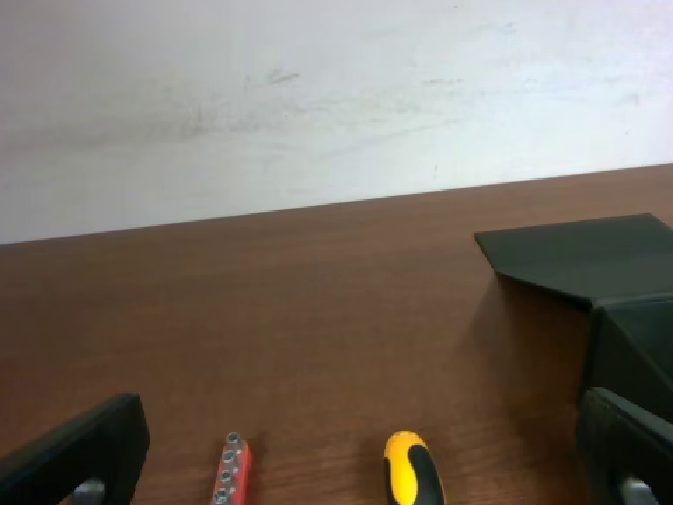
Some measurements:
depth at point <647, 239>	45.9 centimetres
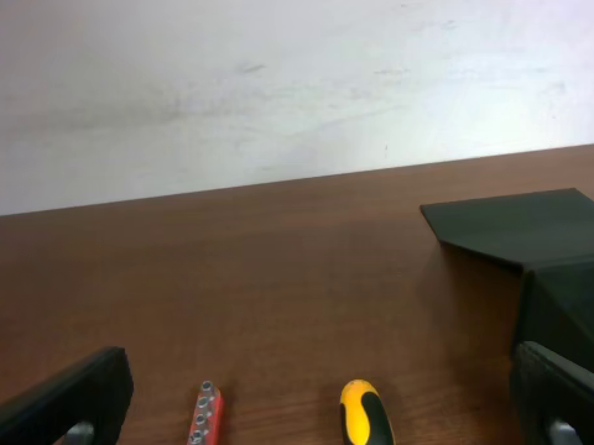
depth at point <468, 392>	27.3 centimetres
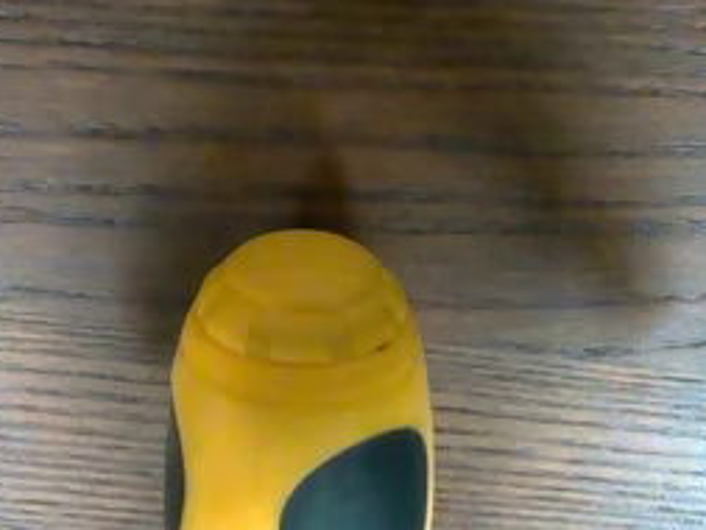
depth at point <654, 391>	11.6 centimetres
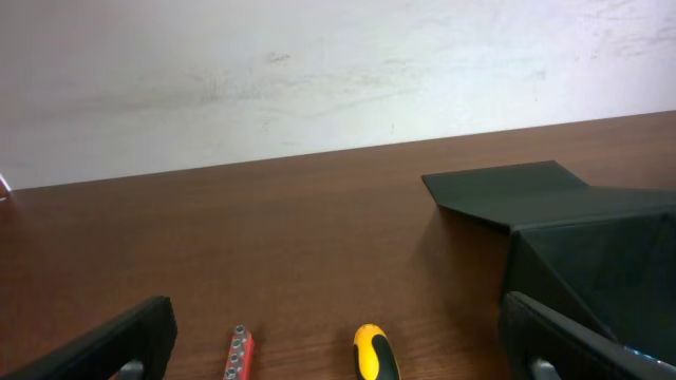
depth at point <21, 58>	52.7 centimetres
